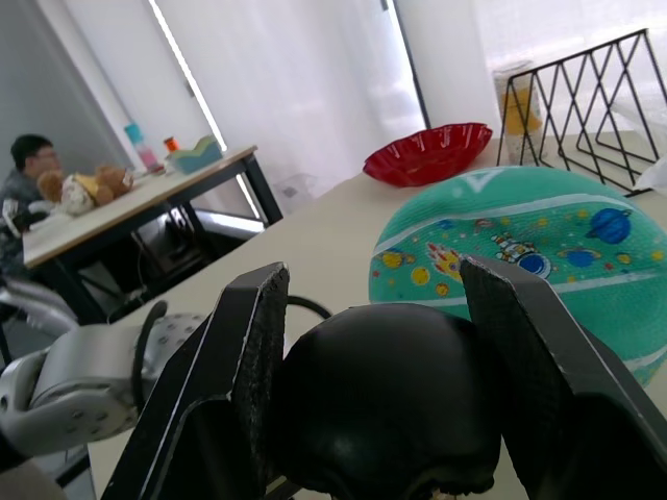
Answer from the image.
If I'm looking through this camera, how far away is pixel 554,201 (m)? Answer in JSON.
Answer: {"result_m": 0.236}
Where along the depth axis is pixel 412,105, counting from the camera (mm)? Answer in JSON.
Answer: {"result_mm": 993}
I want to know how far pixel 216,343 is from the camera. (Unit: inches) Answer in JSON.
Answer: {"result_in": 2.6}
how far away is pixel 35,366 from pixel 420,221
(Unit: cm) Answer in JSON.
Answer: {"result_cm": 26.2}
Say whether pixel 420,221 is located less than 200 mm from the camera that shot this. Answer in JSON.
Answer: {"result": false}
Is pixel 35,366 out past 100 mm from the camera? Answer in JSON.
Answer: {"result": true}
